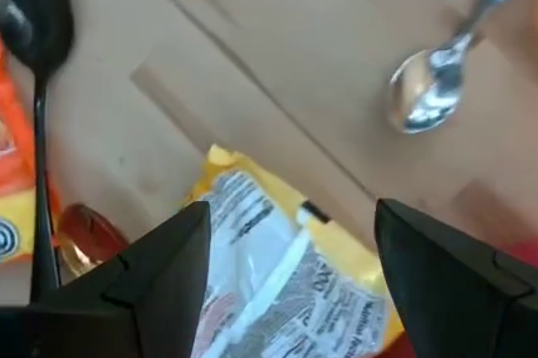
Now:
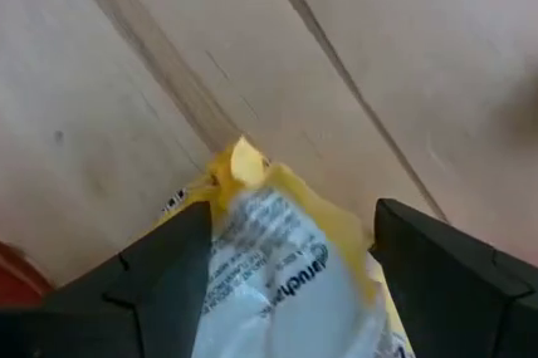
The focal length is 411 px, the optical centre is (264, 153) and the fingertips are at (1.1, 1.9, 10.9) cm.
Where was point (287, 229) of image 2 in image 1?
[247, 191]
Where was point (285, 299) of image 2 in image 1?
[244, 235]
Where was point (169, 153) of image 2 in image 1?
[180, 161]
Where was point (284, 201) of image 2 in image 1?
[245, 175]
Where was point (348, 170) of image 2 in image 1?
[283, 152]
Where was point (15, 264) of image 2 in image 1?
[105, 224]
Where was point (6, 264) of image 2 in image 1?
[102, 223]
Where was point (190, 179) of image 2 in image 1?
[194, 174]
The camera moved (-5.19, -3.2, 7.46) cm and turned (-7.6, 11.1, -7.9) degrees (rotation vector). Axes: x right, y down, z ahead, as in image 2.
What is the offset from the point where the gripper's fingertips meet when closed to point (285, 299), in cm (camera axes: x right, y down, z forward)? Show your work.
Match in image 1: (244, 235)
Lens distortion: small
Corrected for the turn = (244, 235) rotated by (7.6, -11.1, 7.9) degrees = (156, 172)
Shift in x = 156 - 285 = -129 px
Pixels from centre = 156 - 264 = -108 px
Depth = (focal length * move right - pixels from centre * move ahead) / shift = (411 * (-5.19) - (-108) * 7.46) / (-129) = (-2133.09 - (-805.68)) / (-129) = -1327.41 / (-129) = 10.3 cm
Right of the camera = (x - centre x) * depth / focal length = (285 - 264) * 10.3 / 411 = 0.5 cm
Down from the camera = (y - centre y) * depth / focal length = (299 - 153) * 10.3 / 411 = 3.7 cm
Offset = (right, down, depth) - fingertips = (0.5, 3.7, 10.3) - (1.1, 1.9, 10.9) = (-0.6, 1.8, -0.6) cm
Between the fingers? maybe
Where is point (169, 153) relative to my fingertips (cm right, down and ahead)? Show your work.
Match in image 1: (180, 161)
Lens distortion: small
Corrected for the turn = (180, 161) rotated by (7.6, -11.1, 7.9) degrees = (95, 87)
Shift in x = 95 - 169 = -74 px
Pixels from centre = 95 - 264 = -169 px
Depth = (focal length * move right - pixels from centre * move ahead) / shift = (411 * (-5.19) - (-169) * 7.46) / (-74) = (-2133.09 - (-1260.74)) / (-74) = -872.35 / (-74) = 11.8 cm
Right of the camera = (x - centre x) * depth / focal length = (169 - 264) * 11.8 / 411 = -2.7 cm
Down from the camera = (y - centre y) * depth / focal length = (153 - 153) * 11.8 / 411 = 0.0 cm
Offset = (right, down, depth) - fingertips = (-2.7, 0.0, 11.8) - (1.1, 1.9, 10.9) = (-3.8, -1.9, 0.9) cm
Between the fingers? maybe
